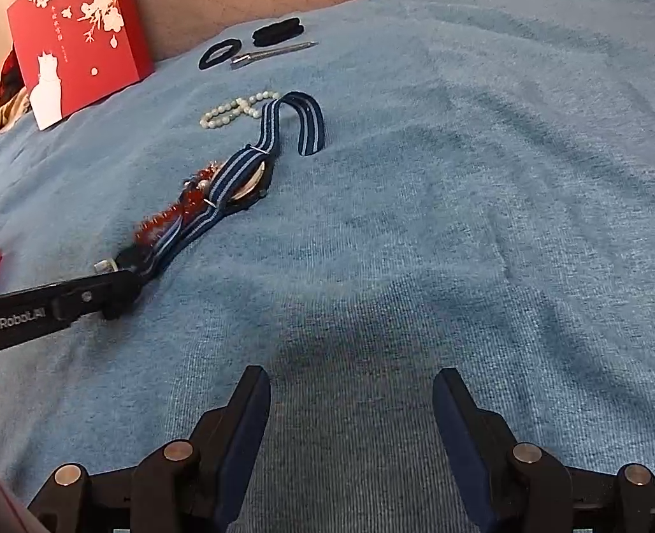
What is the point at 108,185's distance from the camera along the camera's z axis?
28.1 cm

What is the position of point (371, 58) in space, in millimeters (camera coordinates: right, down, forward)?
(32, -160, 270)

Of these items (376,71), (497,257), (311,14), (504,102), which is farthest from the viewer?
(311,14)

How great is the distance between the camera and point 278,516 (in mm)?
120

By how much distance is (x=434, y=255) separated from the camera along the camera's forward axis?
0.16 meters

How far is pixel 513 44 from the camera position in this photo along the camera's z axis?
23.0cm

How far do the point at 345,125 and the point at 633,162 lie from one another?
16.7cm

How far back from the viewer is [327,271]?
0.18 metres

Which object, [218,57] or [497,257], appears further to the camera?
[218,57]

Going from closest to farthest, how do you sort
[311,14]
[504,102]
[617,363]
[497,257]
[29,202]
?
1. [617,363]
2. [497,257]
3. [504,102]
4. [29,202]
5. [311,14]

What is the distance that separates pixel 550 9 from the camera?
0.25m

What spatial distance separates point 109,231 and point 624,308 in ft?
0.99

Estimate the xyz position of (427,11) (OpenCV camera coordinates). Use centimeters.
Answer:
(8.8, -23.6, 29.7)

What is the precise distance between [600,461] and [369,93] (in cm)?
24.0

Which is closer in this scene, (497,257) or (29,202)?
(497,257)

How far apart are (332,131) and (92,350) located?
0.19m

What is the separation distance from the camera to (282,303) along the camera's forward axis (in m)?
0.17

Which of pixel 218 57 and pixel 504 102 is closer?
pixel 504 102

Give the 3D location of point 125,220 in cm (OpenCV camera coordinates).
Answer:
(-14.0, -3.2, 24.6)

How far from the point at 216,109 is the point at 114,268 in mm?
151

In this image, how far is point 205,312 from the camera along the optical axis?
18.5 centimetres

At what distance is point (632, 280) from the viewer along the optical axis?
0.12 m

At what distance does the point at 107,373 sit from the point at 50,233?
7.23 inches
